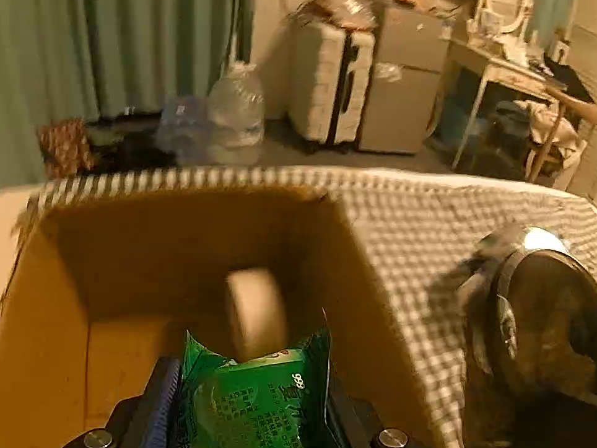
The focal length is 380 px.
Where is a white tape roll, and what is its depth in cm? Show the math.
Position in the image: (256, 309)
Edge pixels: (229, 318), (284, 307)
Span in pixels = sqrt((284 - 229)**2 + (318 - 307)**2) = 56 px
Real span ~ 4.3 cm
Distance from the camera = focal length * real span / span in pixels = 380 * 4.3 / 56 = 29.2 cm
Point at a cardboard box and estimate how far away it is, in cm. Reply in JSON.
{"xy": [111, 281], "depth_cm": 31.1}
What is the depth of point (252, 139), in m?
1.559
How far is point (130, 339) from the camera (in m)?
0.339
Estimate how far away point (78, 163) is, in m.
1.427
